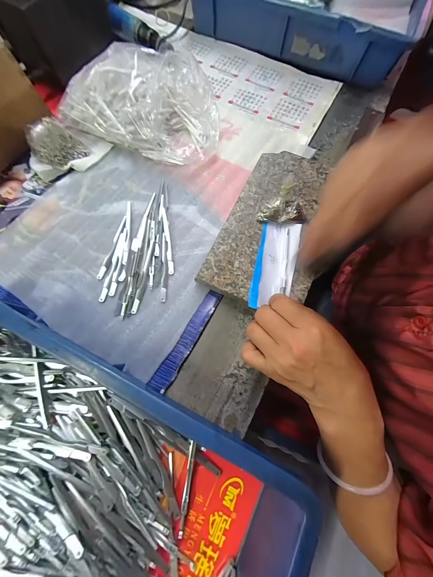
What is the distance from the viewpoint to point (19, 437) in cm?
19.9

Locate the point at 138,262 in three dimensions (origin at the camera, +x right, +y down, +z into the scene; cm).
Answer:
(-10.8, -3.6, 27.8)

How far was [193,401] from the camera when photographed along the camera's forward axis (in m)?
0.240

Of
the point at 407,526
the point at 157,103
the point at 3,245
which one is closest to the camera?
the point at 407,526

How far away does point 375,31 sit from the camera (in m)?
0.319

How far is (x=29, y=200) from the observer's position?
0.316 m

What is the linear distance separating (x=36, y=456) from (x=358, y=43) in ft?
2.378

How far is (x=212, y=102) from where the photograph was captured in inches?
12.59

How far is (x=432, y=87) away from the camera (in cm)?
63.9

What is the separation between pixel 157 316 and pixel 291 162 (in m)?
0.297

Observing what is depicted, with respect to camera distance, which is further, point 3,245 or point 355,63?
point 355,63

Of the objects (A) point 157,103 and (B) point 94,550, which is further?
(A) point 157,103

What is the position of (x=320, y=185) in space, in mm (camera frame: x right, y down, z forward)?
(150, -149, 289)

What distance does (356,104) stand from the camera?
1.251 ft

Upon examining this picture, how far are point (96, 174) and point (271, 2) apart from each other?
0.435 m

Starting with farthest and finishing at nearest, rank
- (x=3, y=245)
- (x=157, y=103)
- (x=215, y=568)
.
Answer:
(x=157, y=103), (x=3, y=245), (x=215, y=568)

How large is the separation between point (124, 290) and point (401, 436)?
0.364 m

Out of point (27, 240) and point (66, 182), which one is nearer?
point (27, 240)

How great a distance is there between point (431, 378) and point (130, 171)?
1.530 feet

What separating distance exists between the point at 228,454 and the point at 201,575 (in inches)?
5.67

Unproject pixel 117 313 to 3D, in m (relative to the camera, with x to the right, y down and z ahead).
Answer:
(-0.129, 0.032, 0.263)

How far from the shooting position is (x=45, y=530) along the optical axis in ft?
0.599

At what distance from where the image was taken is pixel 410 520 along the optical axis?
17.2 centimetres
